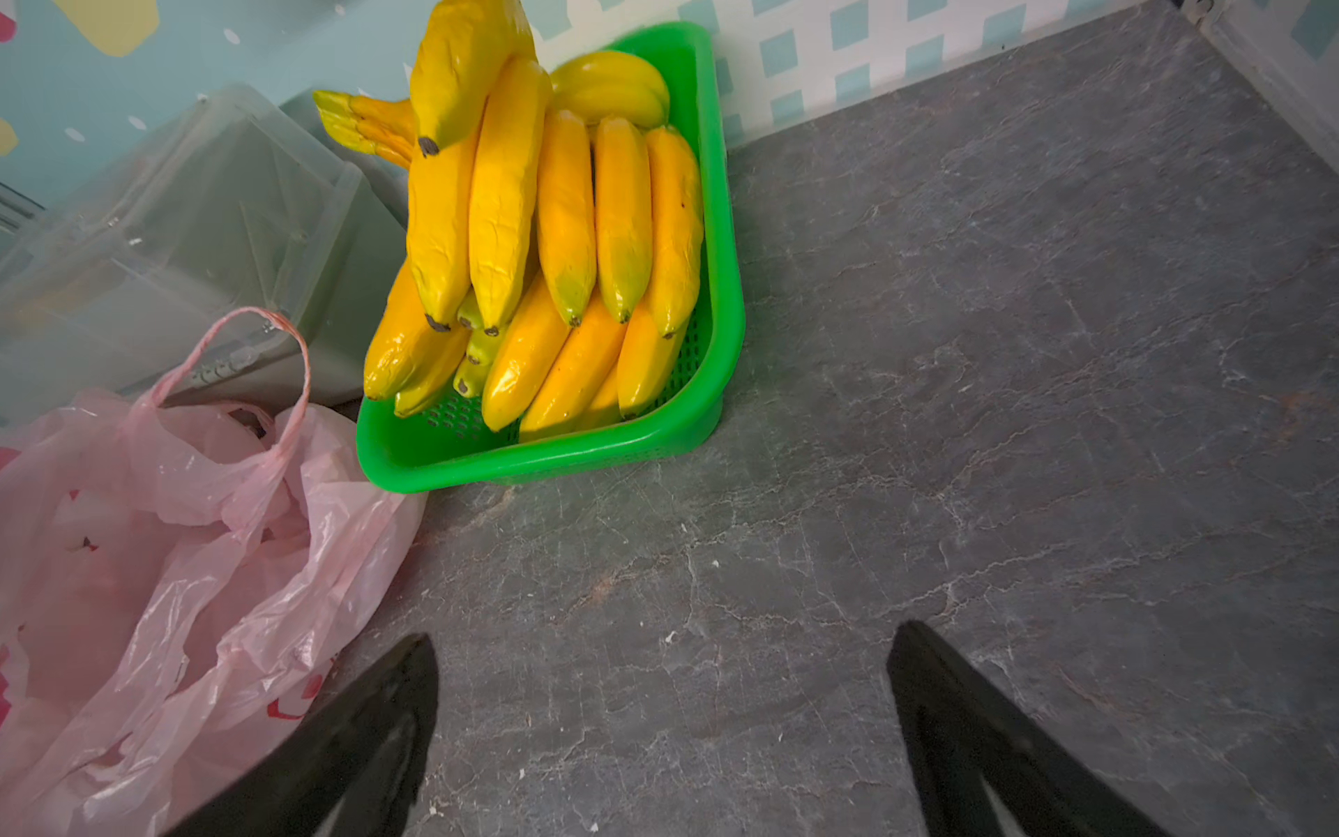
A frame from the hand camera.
A grasp on the yellow banana @ (621, 146) requires a jaw opening of about 33 mm.
Measured from the camera, the pink plastic bag is 325 mm away.
